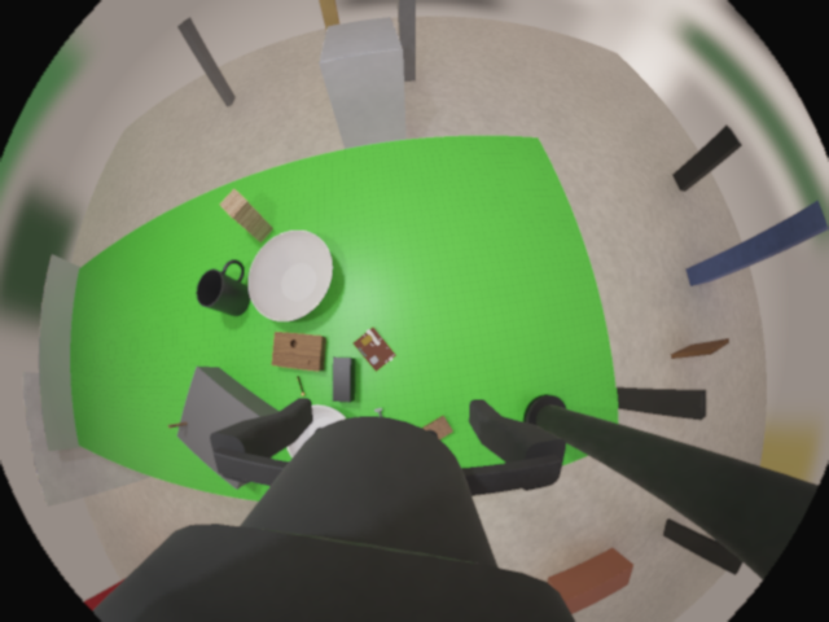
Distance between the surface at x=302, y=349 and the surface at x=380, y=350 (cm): 14.1 centimeters
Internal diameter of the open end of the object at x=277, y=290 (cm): 17.2 centimeters
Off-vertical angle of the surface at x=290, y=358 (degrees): 90°
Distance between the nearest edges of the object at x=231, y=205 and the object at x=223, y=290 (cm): 6.2 centimeters
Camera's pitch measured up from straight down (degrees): 11°
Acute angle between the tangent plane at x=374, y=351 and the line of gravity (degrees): 80°
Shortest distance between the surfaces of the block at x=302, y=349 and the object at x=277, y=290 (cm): 2.7 centimeters
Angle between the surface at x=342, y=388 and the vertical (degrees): 89°
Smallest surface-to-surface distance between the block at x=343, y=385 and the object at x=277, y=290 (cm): 8.6 centimeters
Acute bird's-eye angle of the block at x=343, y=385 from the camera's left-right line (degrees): 89°
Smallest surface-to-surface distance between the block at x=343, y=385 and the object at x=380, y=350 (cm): 1.3 centimeters
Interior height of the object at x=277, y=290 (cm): 5.2 centimeters
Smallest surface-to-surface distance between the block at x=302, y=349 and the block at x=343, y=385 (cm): 2.7 centimeters
